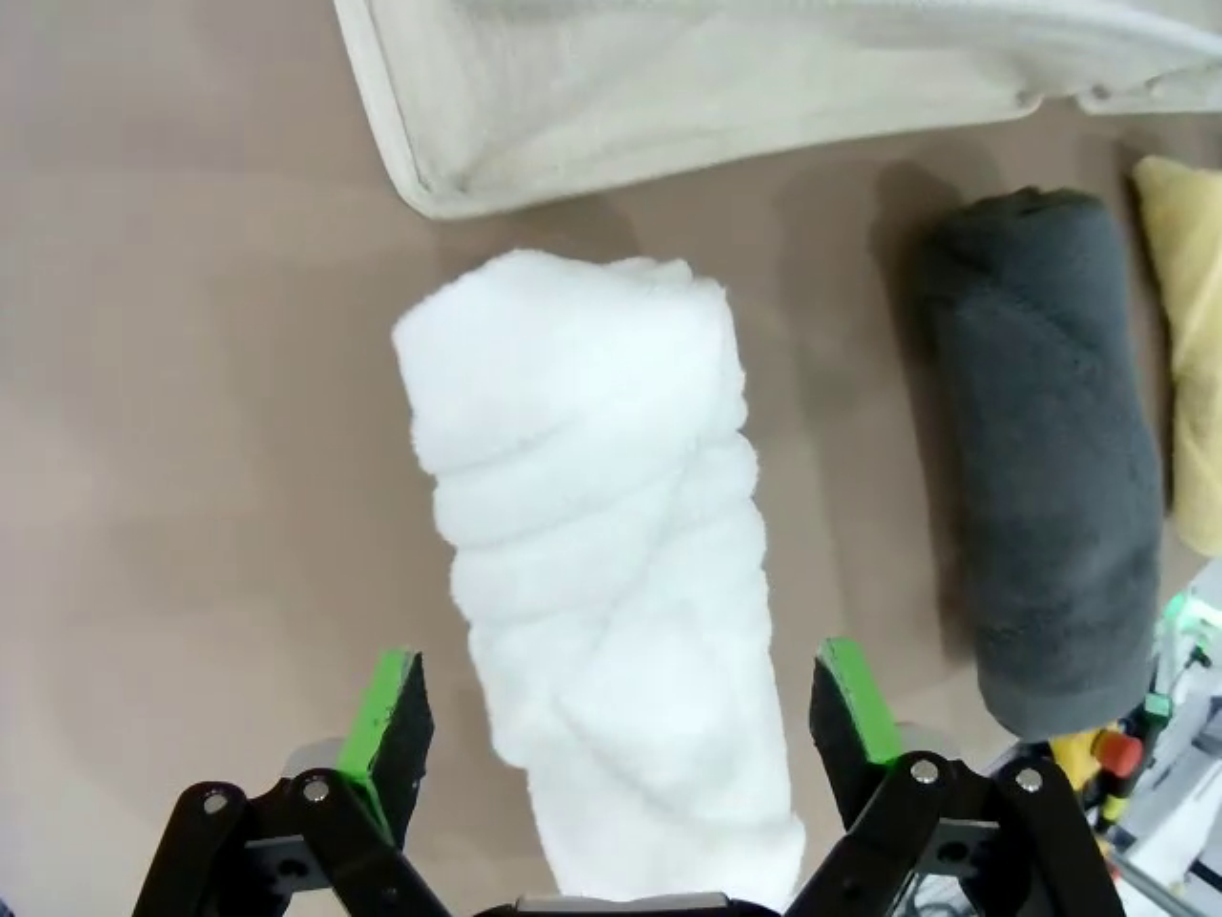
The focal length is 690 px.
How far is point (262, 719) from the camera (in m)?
0.202
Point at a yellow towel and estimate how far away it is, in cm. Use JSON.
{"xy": [1180, 199], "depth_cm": 24.3}
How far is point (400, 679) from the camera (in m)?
0.123
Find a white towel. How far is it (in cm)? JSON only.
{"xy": [575, 390], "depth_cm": 13.7}
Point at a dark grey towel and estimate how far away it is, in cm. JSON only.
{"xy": [1020, 272], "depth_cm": 19.0}
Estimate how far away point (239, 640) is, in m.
0.196
